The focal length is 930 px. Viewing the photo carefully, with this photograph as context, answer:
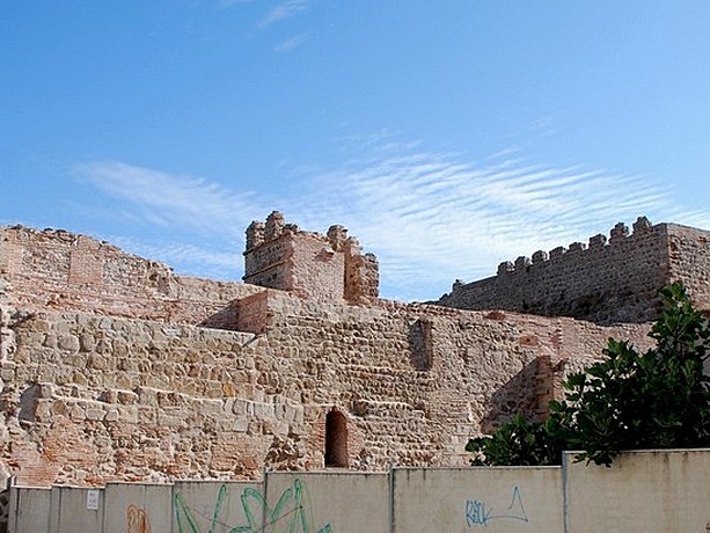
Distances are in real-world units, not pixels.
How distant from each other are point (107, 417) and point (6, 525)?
8.37 feet

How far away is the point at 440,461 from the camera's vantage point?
2129cm

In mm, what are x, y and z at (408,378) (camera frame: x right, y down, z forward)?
(1215, 2557, 21345)

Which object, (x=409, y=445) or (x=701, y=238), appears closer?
(x=409, y=445)

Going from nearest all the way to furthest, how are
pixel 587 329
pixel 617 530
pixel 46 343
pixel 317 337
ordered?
pixel 617 530
pixel 46 343
pixel 317 337
pixel 587 329

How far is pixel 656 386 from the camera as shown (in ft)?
29.5

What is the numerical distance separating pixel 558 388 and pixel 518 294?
26.9 ft

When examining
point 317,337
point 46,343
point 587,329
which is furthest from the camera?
point 587,329

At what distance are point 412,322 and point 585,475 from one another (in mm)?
13245

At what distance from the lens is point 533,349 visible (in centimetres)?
2400

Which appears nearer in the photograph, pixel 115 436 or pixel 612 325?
pixel 115 436

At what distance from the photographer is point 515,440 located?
428 inches

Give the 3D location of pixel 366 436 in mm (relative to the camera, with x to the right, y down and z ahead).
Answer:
(252, 3709, 20338)

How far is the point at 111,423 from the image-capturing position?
56.5ft

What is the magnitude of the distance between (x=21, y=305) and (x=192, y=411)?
3.86 meters

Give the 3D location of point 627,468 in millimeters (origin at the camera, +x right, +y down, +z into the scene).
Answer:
(2413, 1795, 8352)

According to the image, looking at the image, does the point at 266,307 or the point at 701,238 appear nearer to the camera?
the point at 266,307

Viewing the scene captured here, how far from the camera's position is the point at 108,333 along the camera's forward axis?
1763cm

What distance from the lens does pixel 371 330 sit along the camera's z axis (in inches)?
832

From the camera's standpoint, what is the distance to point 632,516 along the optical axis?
822 cm

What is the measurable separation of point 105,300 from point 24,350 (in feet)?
11.9

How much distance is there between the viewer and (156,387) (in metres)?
17.9

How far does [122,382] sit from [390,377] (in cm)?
634
